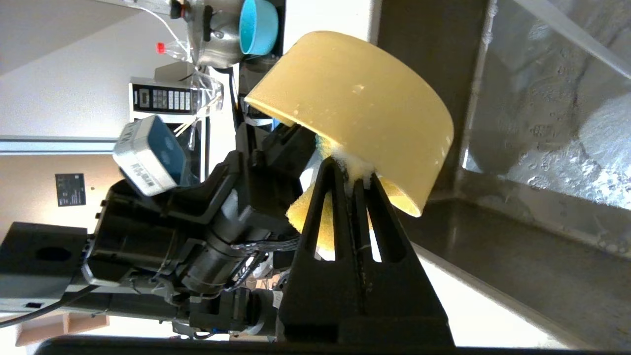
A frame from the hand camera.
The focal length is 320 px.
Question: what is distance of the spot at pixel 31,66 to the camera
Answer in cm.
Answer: 128.7 cm

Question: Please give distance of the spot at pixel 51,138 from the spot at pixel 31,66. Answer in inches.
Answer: 11.7 in

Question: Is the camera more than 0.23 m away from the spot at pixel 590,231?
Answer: yes

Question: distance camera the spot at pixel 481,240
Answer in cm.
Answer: 38.3 cm

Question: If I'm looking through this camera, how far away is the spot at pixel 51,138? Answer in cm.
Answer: 138.1 cm

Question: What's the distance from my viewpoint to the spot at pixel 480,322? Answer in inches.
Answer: 11.3 in

